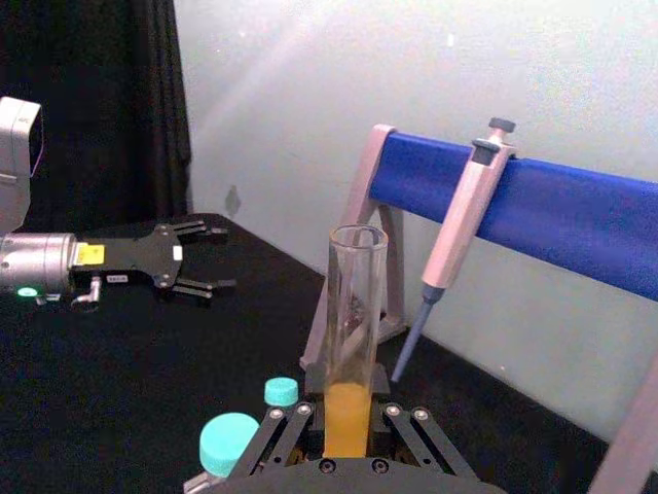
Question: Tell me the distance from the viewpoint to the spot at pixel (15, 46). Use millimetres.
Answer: Roughly 737 millimetres from the viewpoint.

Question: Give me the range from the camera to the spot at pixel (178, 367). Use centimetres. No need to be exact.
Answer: Maybe 45 centimetres.

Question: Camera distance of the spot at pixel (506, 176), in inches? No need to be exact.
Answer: Looks like 12 inches.

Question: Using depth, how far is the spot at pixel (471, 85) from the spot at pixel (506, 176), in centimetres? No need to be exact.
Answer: Best guess: 17 centimetres.

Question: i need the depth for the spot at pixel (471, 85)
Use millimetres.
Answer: I'd say 432 millimetres.

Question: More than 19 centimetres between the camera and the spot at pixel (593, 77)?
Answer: yep

